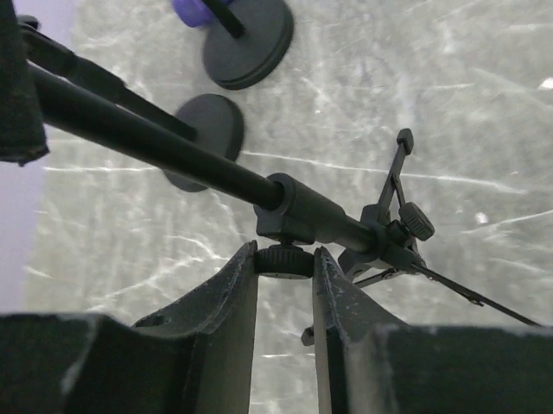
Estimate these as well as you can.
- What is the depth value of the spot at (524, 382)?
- 3 cm
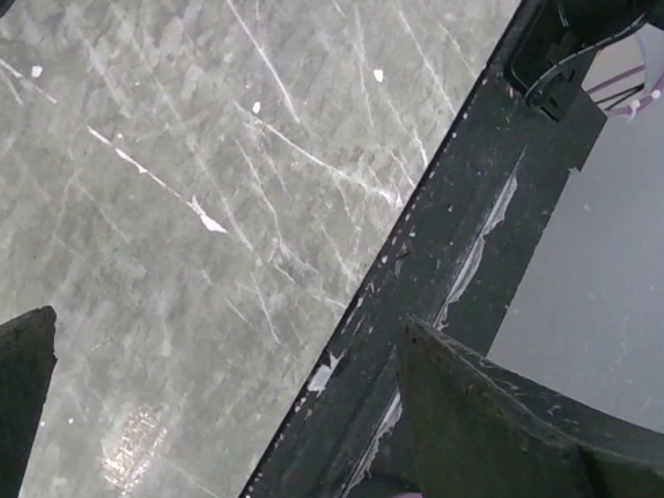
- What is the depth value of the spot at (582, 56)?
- 54 cm
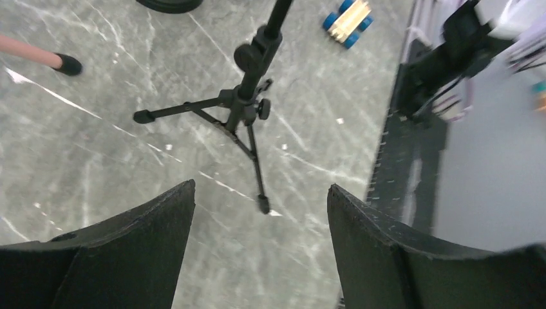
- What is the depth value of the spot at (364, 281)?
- 9 cm
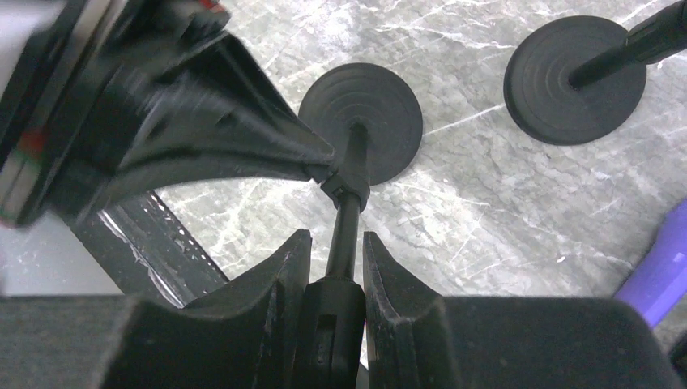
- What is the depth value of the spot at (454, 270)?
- 35 cm
